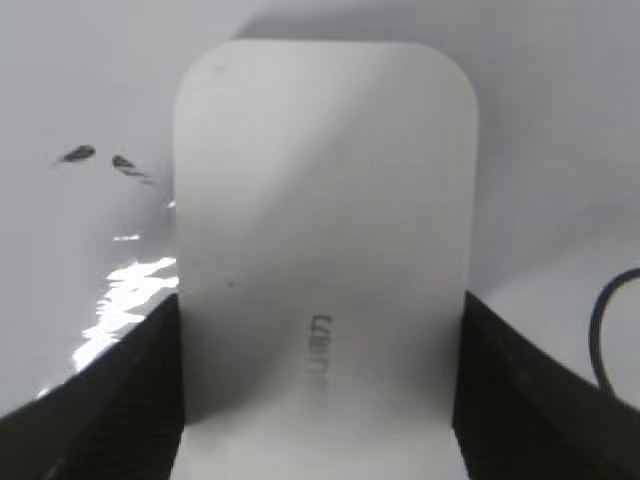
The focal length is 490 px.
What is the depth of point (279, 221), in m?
0.10
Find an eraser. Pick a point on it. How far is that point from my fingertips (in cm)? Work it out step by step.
Where the fingertips would meet: pixel (317, 324), depth ≈ 12.1 cm
Eraser: pixel (325, 230), depth ≈ 10.2 cm
Ahead = object depth - fingertip depth = 10.2 - 12.1 = -1.9 cm
Right of the fingertips ≈ 0.2 cm
Down from the fingertips ≈ -2.4 cm
Straight-line distance = √(ahead² + right² + down²) = √((-1.9)² + 0.2² + (-2.4)²) = 3.1 cm
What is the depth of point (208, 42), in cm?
13.1
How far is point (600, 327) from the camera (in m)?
0.16
